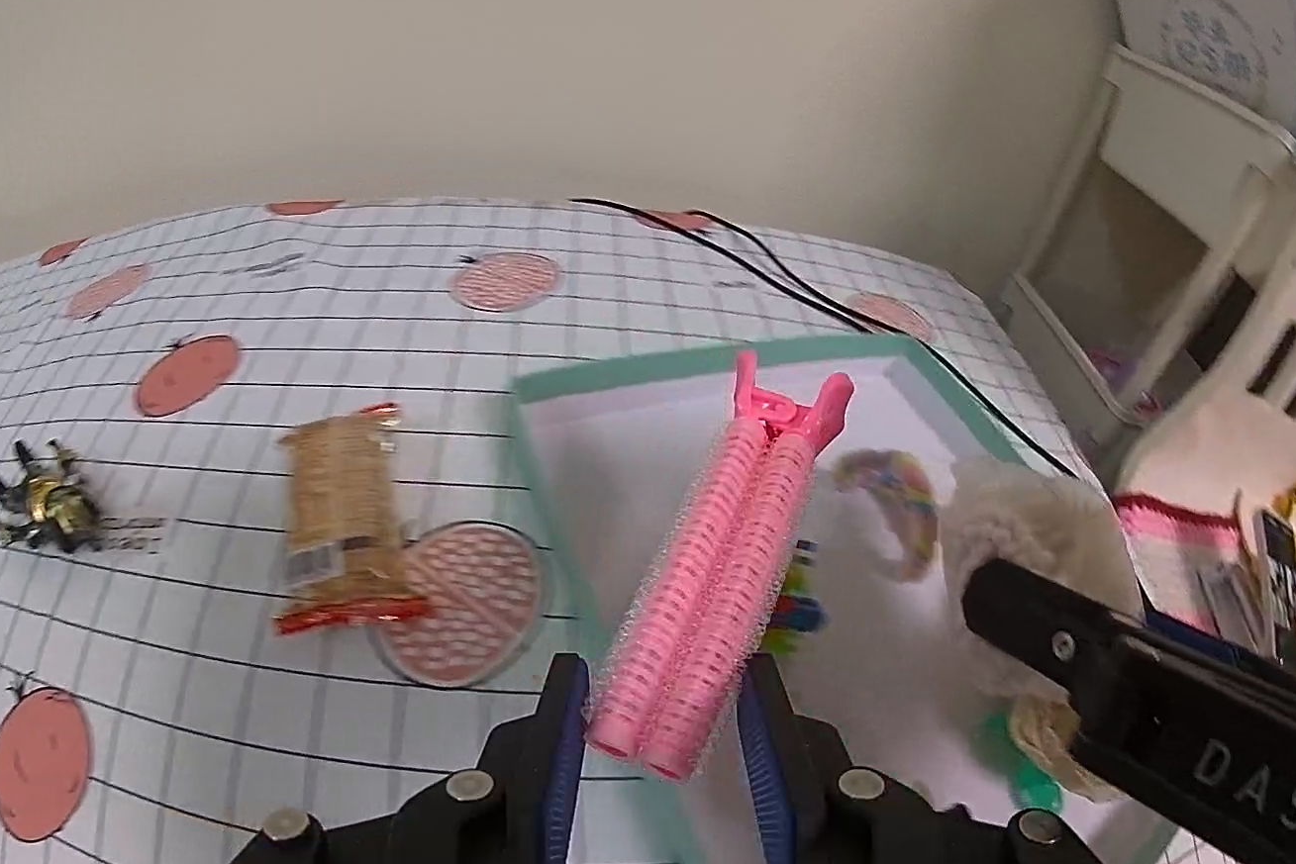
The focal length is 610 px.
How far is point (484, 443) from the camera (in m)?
0.255
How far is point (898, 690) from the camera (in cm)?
21.1
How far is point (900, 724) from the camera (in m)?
0.202
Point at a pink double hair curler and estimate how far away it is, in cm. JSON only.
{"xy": [689, 632], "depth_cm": 11.5}
